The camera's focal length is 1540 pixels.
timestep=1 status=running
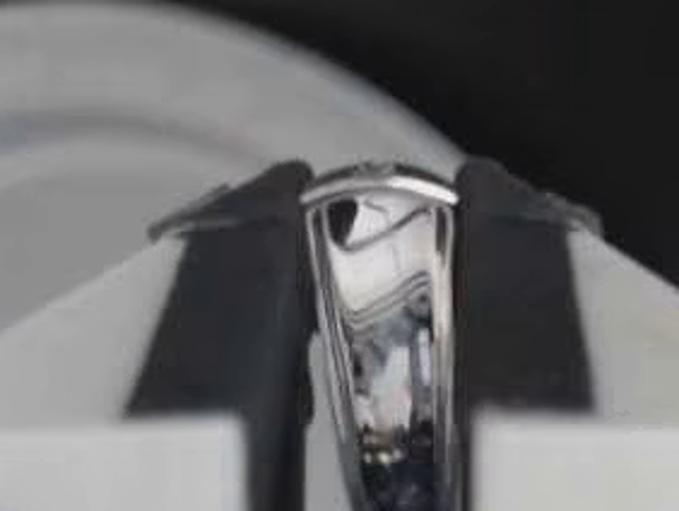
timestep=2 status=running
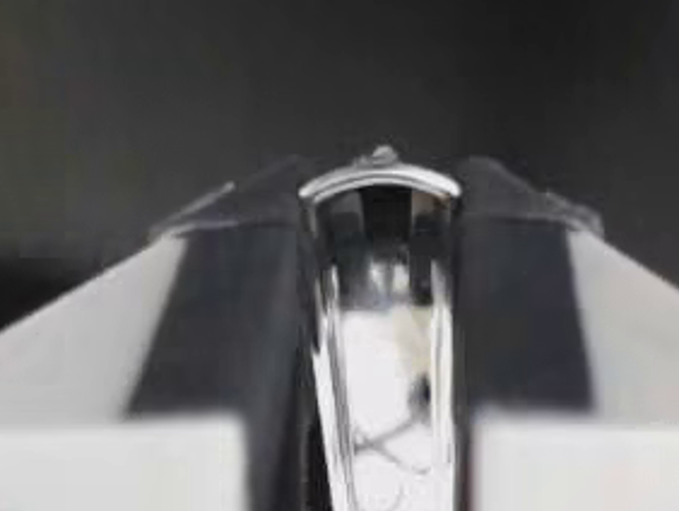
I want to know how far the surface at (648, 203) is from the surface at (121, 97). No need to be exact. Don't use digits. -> three inches
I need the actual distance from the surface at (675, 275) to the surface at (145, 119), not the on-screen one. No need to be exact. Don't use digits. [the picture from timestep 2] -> three inches
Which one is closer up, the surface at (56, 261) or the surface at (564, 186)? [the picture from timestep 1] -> the surface at (564, 186)
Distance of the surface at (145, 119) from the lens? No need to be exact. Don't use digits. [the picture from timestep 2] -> eight inches
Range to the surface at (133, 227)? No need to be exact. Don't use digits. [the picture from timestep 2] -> eight inches
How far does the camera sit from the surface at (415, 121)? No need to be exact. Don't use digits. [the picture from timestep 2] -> seven inches
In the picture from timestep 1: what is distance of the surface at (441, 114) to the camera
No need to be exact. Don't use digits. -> eleven inches
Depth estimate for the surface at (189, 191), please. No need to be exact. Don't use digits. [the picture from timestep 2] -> eight inches
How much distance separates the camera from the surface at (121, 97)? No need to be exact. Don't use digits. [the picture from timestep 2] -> eight inches
